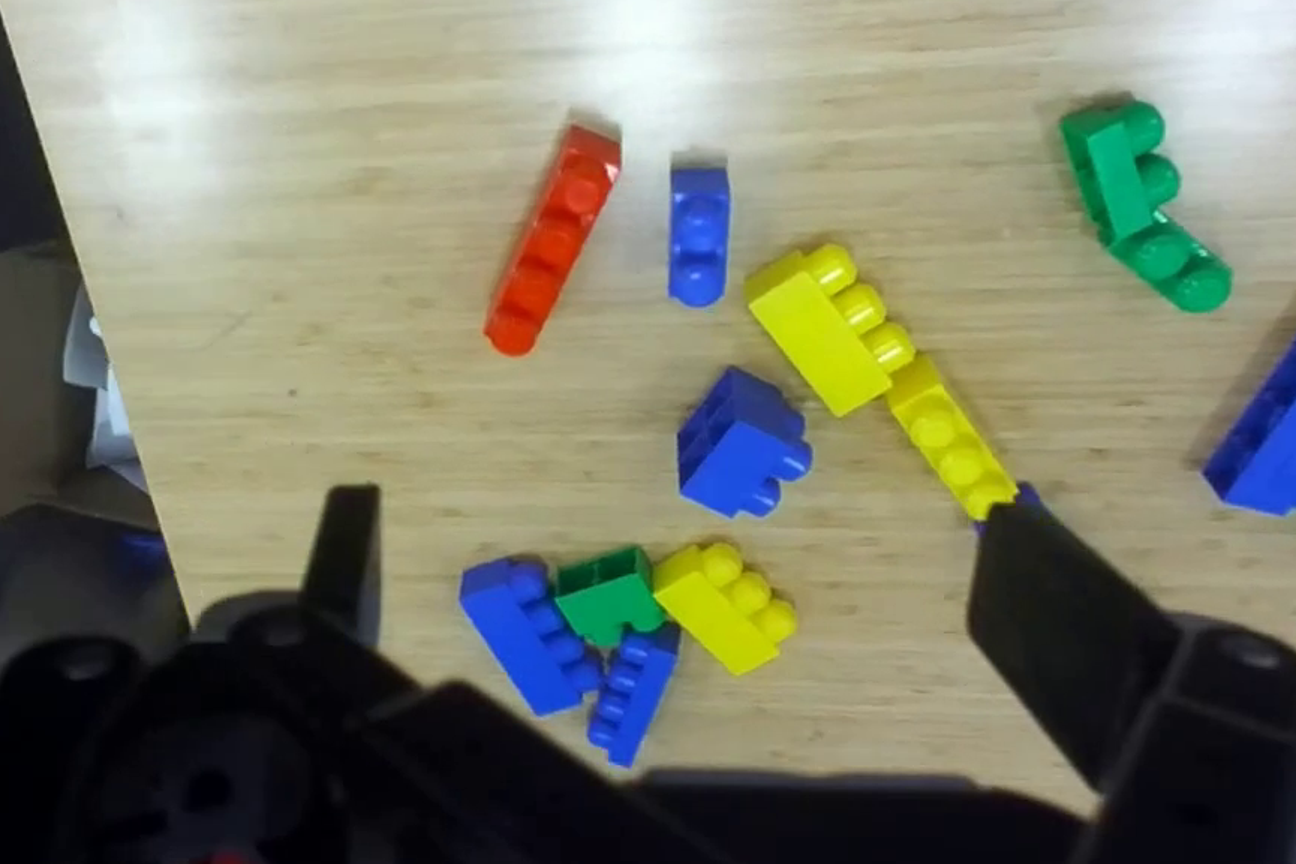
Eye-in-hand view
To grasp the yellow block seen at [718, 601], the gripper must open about 63 mm.
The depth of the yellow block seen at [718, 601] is 760 mm.
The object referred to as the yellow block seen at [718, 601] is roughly 103 mm long.
